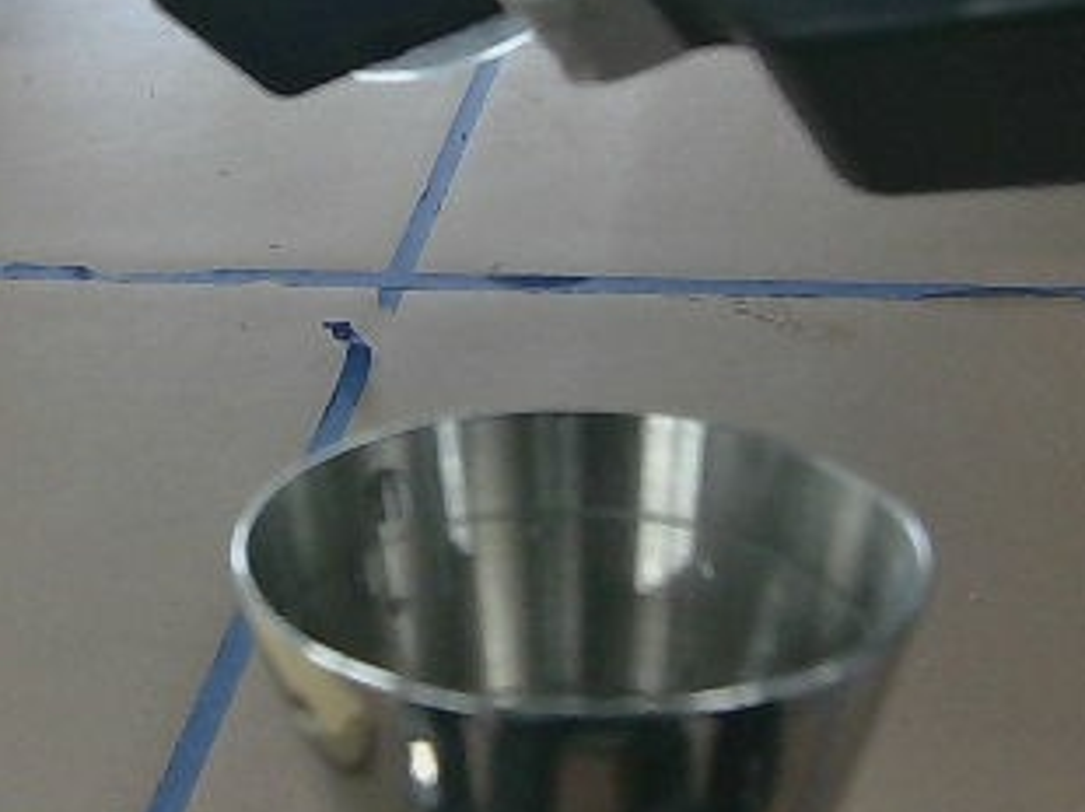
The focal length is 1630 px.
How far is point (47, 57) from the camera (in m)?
0.858
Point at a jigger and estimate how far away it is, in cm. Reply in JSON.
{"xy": [614, 736], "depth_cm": 15.8}
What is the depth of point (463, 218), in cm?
66.6
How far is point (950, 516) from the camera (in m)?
0.486
